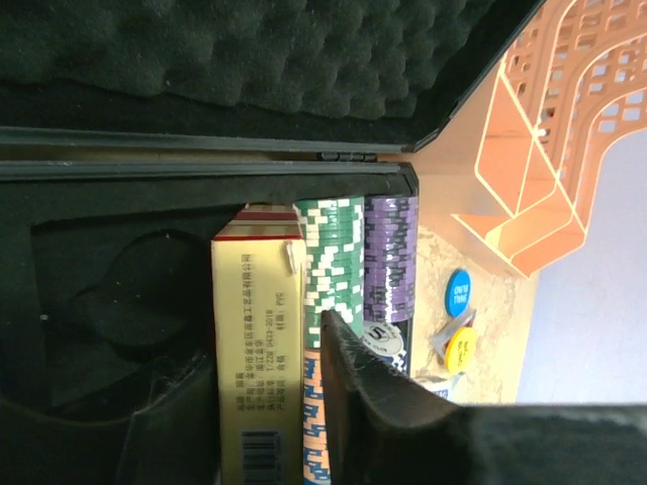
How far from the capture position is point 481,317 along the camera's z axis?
53.5cm

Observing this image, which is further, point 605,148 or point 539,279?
point 539,279

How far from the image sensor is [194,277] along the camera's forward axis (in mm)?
178

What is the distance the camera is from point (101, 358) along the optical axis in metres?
0.144

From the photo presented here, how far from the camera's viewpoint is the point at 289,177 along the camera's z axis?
0.185 meters

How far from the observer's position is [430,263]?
41.0cm

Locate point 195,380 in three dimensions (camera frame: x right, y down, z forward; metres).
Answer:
(-0.030, 0.032, 0.099)

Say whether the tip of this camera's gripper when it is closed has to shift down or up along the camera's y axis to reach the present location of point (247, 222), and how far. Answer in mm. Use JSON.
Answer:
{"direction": "up", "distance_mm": 32}

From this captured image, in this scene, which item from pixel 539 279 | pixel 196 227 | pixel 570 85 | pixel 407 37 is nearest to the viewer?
pixel 196 227

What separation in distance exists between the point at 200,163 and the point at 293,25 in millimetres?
61

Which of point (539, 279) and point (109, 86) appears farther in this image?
point (539, 279)

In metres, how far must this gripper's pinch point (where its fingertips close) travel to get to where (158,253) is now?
0.056

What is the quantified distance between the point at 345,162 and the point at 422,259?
208mm

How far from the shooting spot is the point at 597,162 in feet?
1.645

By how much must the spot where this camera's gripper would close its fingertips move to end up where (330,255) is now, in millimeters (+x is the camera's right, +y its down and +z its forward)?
(18, -21, 43)

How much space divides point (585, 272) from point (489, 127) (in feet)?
1.587

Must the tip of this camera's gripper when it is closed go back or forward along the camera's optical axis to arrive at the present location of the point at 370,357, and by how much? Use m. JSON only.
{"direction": "back", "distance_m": 0.045}

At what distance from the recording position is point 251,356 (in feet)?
0.331

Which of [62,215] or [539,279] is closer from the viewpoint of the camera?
[62,215]

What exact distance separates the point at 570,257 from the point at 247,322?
726 millimetres

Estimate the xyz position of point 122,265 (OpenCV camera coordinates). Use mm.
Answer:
(-73, 8, 153)

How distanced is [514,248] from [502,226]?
0.026 m

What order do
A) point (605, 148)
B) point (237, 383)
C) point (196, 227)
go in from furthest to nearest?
point (605, 148), point (196, 227), point (237, 383)

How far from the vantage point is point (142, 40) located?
125 millimetres

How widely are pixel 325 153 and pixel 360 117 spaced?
0.040 meters

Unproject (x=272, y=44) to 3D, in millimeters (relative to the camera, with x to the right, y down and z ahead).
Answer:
(-19, -72, 157)

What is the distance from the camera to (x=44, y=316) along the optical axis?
0.127m
